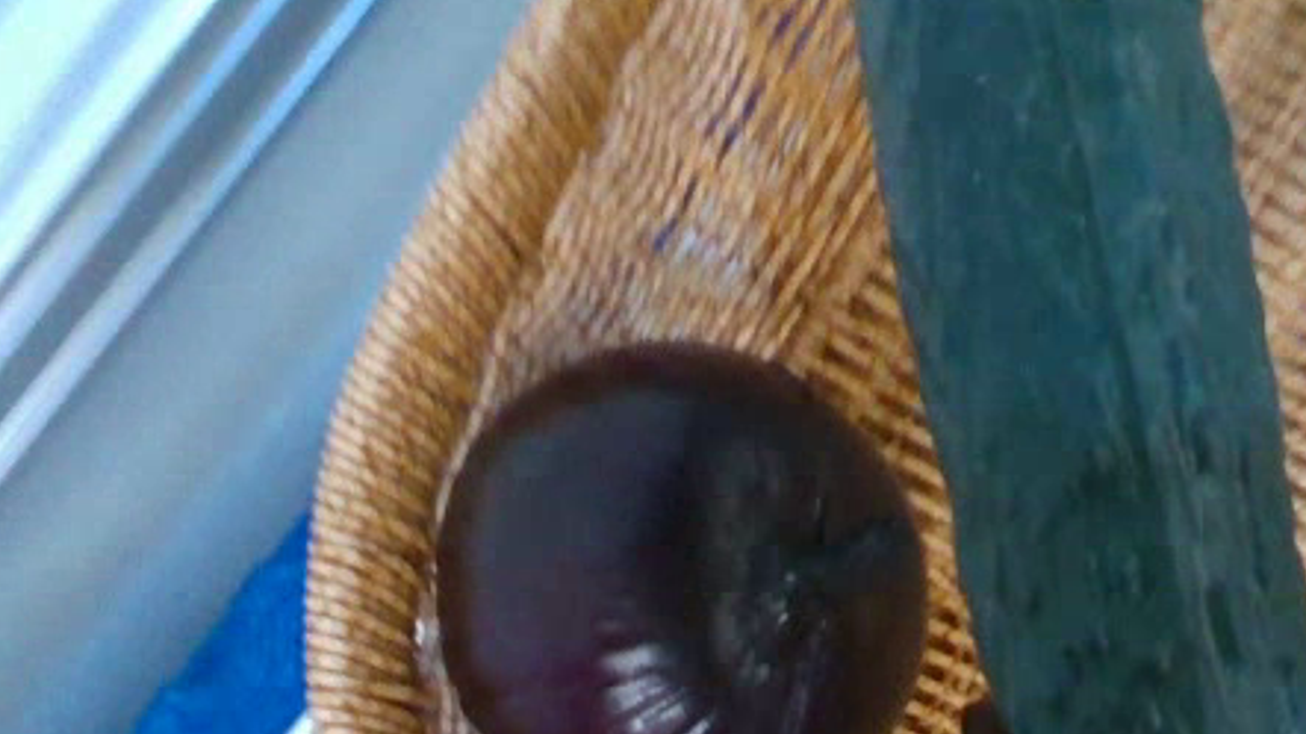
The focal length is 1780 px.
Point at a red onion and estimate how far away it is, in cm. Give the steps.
Pixel: (682, 591)
Edge pixels: (434, 595), (924, 595)
Apparent span = 924 - 434 = 490 px
Real span ≈ 7.7 cm
Depth = focal length * real span / apparent span = 1780 * 7.7 / 490 = 28.0 cm
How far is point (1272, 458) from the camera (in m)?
0.149
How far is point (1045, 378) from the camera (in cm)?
14.6
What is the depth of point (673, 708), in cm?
26.3
